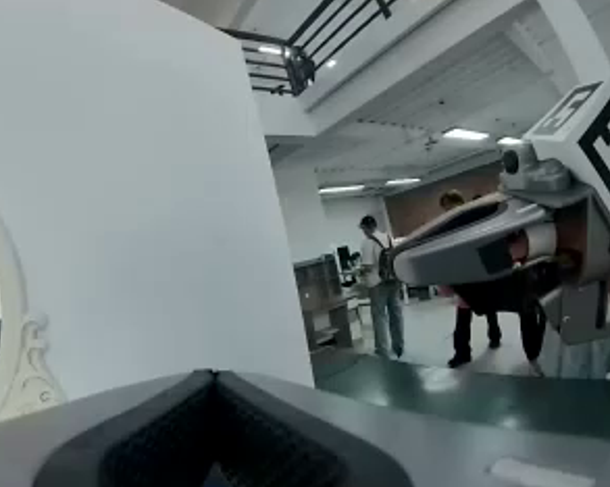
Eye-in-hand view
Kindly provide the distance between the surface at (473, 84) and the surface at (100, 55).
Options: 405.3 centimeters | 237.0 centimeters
405.3 centimeters
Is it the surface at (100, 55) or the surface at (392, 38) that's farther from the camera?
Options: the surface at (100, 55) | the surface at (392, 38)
the surface at (392, 38)
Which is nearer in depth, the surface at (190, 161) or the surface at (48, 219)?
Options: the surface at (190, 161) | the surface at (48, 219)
the surface at (48, 219)
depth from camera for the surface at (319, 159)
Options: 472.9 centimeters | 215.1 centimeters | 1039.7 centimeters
472.9 centimeters
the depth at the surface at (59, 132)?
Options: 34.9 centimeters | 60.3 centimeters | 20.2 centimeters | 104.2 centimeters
60.3 centimeters
